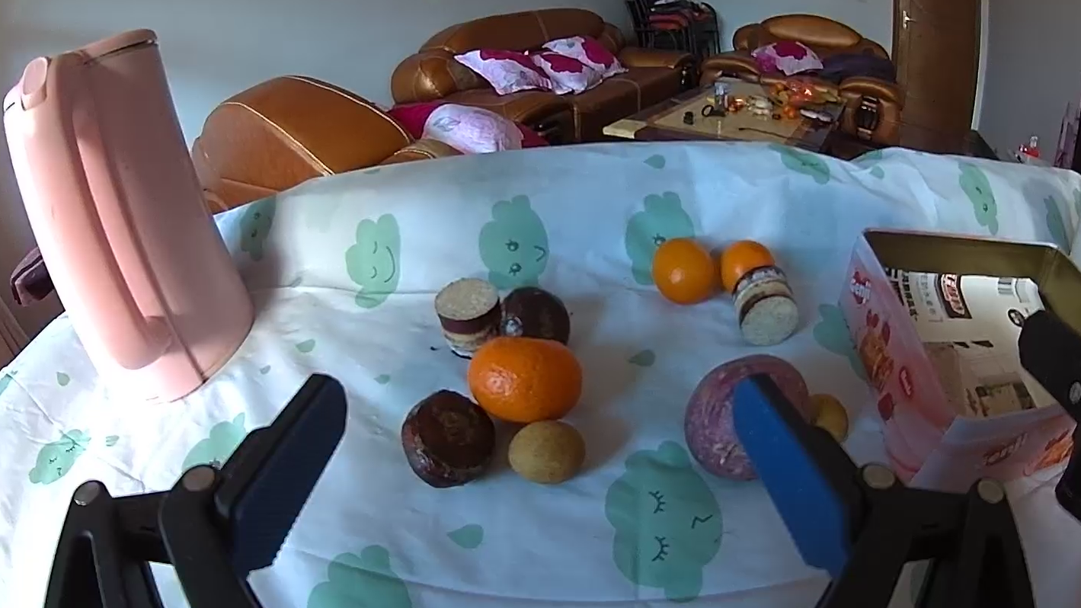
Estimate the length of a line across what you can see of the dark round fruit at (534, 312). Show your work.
True size: about 3.6 cm
Edge pixels: (502, 308), (570, 318)
Size in the image = sqrt((570 - 502)^2 + (318 - 308)^2) = 69 px
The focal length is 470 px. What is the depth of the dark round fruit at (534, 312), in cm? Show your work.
Distance = focal length * true size / size in the image = 470 * 3.6 / 69 = 24.5 cm
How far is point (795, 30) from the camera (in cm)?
313.2
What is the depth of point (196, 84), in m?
1.63
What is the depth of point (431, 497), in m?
0.17
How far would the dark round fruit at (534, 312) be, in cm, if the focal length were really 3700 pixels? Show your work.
Distance = focal length * true size / size in the image = 3700 * 3.6 / 69 = 193.0 cm
